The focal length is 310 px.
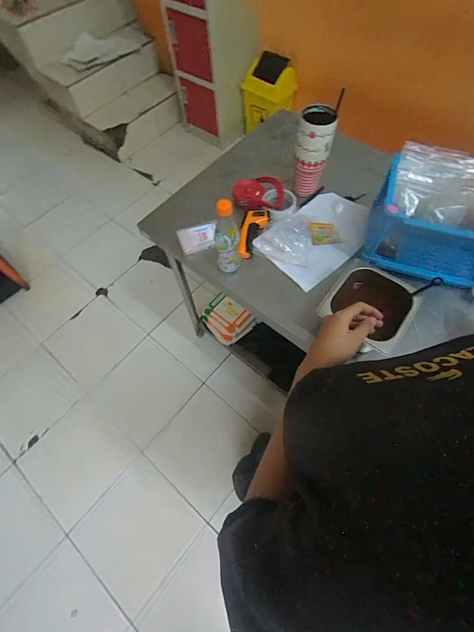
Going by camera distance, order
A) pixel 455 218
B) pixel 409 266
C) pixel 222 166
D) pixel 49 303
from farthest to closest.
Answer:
1. pixel 49 303
2. pixel 222 166
3. pixel 409 266
4. pixel 455 218

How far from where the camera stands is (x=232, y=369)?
1.602 m

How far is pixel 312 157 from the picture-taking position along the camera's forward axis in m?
0.808

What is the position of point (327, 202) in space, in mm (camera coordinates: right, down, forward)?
(264, -329, 911)

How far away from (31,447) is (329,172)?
168.2 cm

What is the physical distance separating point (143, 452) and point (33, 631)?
700mm

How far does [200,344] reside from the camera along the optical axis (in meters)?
1.785

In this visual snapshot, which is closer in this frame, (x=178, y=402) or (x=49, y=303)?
(x=178, y=402)

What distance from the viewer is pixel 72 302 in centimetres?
210.9

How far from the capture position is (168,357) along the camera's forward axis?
1.735 m

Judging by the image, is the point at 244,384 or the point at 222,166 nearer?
the point at 222,166

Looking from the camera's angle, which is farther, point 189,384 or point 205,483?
point 189,384

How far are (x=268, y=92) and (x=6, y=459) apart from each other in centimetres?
249.1

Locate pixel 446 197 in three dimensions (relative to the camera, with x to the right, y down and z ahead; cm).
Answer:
(44.7, -25.2, 66.8)

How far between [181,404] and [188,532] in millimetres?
564

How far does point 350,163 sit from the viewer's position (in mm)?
868

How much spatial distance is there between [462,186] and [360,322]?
0.458 meters

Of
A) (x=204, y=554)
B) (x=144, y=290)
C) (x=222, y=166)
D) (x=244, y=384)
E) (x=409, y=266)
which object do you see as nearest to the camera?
(x=409, y=266)

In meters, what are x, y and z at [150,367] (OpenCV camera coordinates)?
(-0.470, 0.279, 1.702)

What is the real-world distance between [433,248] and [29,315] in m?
2.135

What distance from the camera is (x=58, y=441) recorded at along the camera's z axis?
1465mm

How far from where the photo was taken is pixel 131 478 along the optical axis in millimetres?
1442

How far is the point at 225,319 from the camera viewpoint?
1407mm
